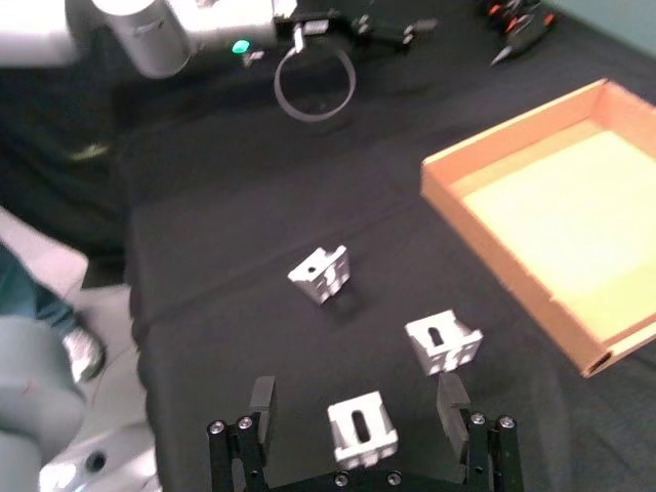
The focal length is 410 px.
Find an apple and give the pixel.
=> no apple in view
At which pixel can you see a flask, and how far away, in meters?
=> not in this picture
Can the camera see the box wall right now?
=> yes
